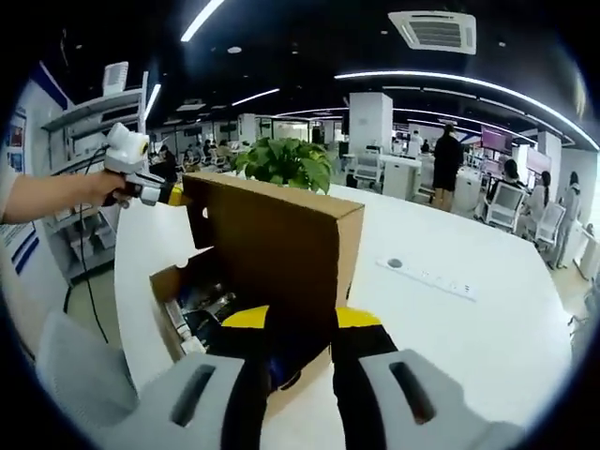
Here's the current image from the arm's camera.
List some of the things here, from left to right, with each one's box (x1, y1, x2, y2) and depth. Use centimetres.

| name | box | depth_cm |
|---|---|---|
| white office chair | [209, 148, 227, 169] | 542.4 |
| green potted plant | [234, 138, 332, 193] | 63.1 |
| white pillar | [237, 113, 257, 145] | 591.0 |
| white pillar | [322, 120, 335, 145] | 573.2 |
| white pillar | [349, 92, 393, 153] | 474.9 |
| white office chair | [353, 153, 382, 184] | 309.2 |
| white power strip | [377, 258, 476, 302] | 41.2 |

